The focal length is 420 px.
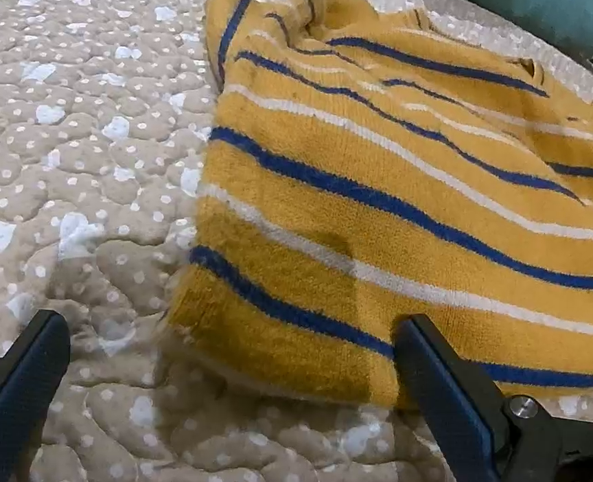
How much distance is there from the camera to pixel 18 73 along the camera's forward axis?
0.505 feet

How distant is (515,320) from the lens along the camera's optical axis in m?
0.127

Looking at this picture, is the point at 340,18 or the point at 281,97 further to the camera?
the point at 340,18

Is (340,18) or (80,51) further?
(340,18)

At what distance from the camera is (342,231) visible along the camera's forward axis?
0.393 ft

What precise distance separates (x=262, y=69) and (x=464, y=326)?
0.111 meters

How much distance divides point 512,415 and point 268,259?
0.229 ft

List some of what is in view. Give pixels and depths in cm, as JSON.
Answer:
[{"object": "bed", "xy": [18, 151], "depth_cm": 13.0}]

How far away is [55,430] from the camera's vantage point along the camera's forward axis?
0.274ft

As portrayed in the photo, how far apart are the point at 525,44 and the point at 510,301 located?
457mm

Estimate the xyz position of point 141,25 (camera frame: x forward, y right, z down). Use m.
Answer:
(0.211, -0.088, -0.125)

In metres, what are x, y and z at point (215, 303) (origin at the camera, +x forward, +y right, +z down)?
(0.100, -0.019, 0.015)

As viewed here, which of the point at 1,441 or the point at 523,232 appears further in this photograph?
the point at 523,232

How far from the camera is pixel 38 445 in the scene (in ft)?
0.261

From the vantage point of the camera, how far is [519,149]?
181mm

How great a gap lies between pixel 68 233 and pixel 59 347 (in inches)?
1.66

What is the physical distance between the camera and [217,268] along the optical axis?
0.102 m

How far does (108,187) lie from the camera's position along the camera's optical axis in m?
0.135
